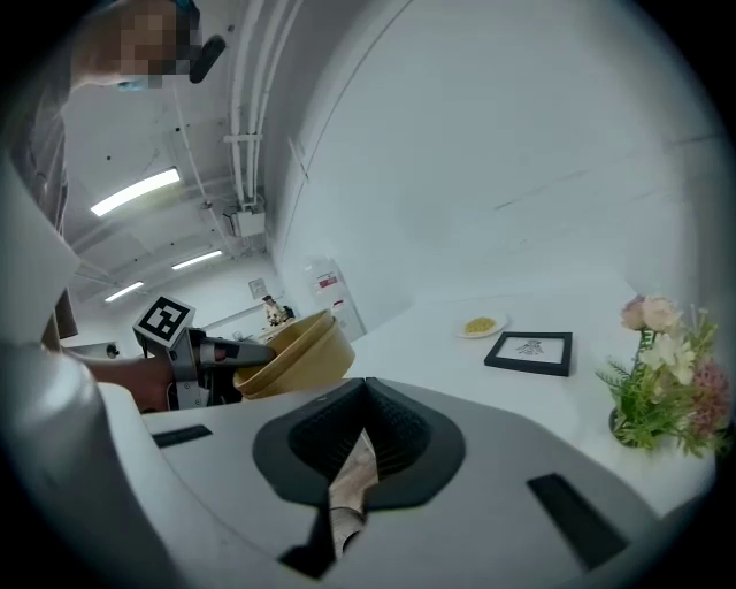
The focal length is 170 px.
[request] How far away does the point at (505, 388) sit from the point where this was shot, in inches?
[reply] 8.6in
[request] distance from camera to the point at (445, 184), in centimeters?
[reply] 57.9cm
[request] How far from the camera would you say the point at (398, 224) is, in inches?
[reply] 33.5in
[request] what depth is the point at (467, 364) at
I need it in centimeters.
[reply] 32.3cm
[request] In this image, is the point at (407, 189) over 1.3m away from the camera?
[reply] No
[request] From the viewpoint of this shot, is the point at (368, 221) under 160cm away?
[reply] Yes
